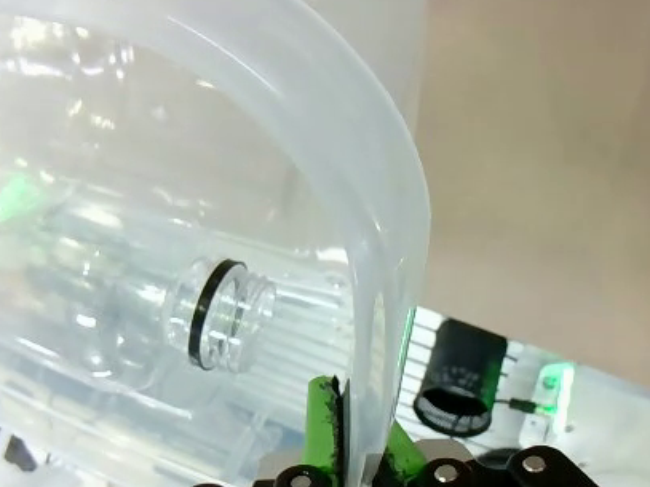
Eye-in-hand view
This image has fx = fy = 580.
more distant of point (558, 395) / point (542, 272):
Point (558, 395).
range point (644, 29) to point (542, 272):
6.5 inches.
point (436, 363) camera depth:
21.7 inches.
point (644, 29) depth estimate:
9.5 inches.
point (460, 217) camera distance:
13.7 inches.
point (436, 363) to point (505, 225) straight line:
9.7 inches.
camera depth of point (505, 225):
13.4 inches.
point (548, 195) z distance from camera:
12.4 inches.
